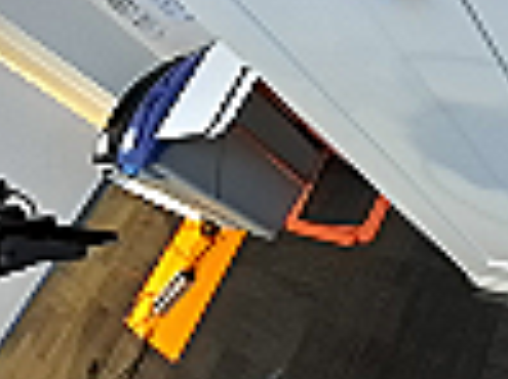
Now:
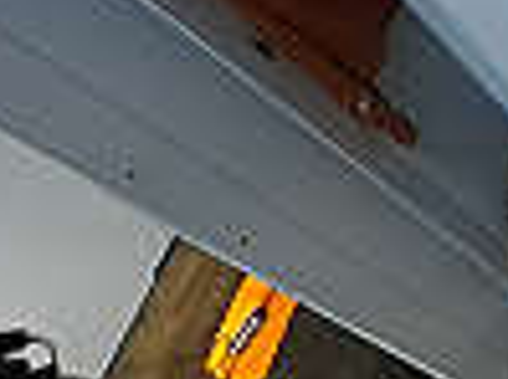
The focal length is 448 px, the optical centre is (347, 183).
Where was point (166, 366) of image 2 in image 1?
[88, 317]
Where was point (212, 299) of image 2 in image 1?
[141, 252]
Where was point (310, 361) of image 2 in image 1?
[235, 329]
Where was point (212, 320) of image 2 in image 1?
[139, 274]
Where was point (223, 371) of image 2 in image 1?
[145, 329]
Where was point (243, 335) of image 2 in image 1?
[170, 294]
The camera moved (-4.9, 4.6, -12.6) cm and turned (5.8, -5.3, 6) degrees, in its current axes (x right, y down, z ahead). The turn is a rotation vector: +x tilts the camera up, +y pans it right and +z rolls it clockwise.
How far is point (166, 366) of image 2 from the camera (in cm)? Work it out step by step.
In image 1: (88, 317)
Lens distortion: small
Corrected for the turn = (88, 317) rotated by (-5.8, 5.3, -6) degrees = (149, 385)
Disparity in y = 385 − 366 = 19 px
Pixels from centre = 385 − 183 = 202 px
Depth = (focal length × move down − pixels from centre × move ahead) / disparity = (448 × 4.6 − 202 × (-12.6)) / 19 = (2060.8 − (-2545.2)) / 19 = 4606 / 19 = 242.4 cm
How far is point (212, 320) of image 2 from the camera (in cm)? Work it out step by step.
In image 1: (139, 274)
Lens distortion: small
Corrected for the turn = (139, 274) rotated by (-5.8, 5.3, -6) degrees = (195, 337)
Disparity in x = 195 − 212 = -17 px
Pixels from centre = 195 − 347 = -152 px
Depth = (focal length × move right − pixels from centre × move ahead) / disparity = (448 × (-4.9) − (-152) × (-12.6)) / (-17) = (-2195.2 − 1915.2) / (-17) = -4110.4 / (-17) = 241.8 cm
